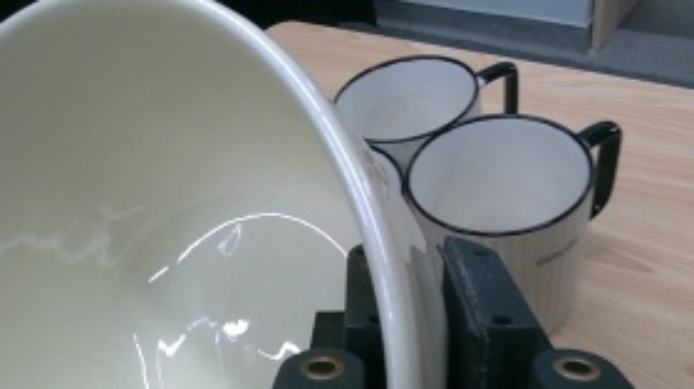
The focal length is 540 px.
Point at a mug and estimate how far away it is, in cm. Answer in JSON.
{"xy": [506, 184], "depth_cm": 29.0}
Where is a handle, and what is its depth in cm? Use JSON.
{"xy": [603, 135], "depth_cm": 27.8}
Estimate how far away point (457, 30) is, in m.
1.697
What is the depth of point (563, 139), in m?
0.261
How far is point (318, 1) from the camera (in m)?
1.539
